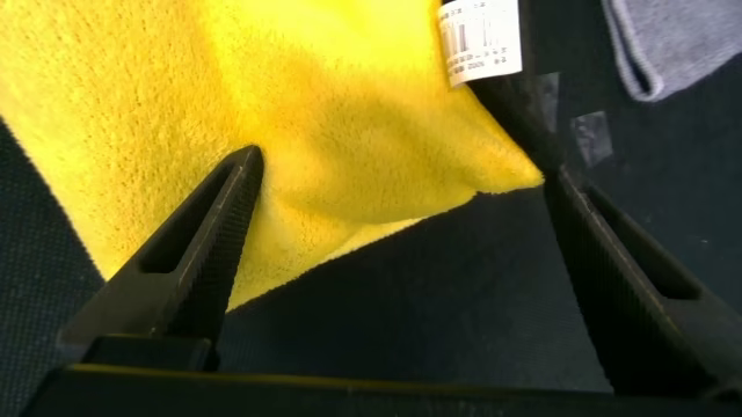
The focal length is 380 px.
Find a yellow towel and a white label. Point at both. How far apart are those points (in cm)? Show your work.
Yellow towel: at (290, 104), depth ≈ 11.6 cm
White label: at (481, 41), depth ≈ 10.3 cm
Difference across the image ≈ 5.7 cm
Depth difference = 11.6 − 10.3 = 1.3 cm
Total distance = √(difference across the image² + depth difference²) = √(5.7² + 1.3²) = 5.8 cm
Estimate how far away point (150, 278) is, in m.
0.07
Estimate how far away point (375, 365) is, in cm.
16.7
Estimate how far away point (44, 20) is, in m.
0.10
